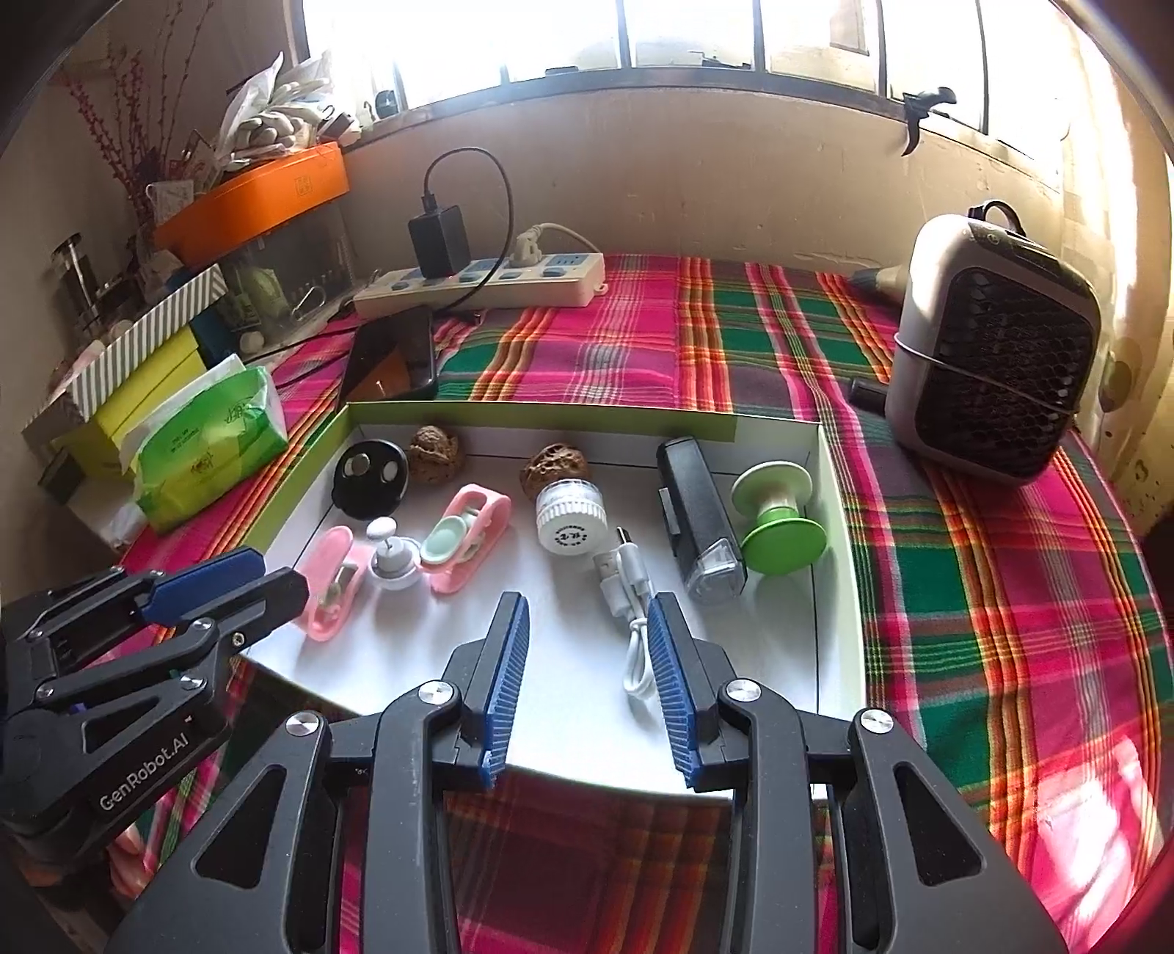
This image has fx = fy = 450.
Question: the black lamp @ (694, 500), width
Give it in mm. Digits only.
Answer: 23

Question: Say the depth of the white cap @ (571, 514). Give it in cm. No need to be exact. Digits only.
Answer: 17

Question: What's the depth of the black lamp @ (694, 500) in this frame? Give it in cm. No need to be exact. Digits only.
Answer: 16

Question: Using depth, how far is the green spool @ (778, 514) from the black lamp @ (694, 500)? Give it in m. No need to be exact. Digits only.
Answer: 0.03

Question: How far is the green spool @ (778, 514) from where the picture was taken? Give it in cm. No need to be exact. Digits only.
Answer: 15

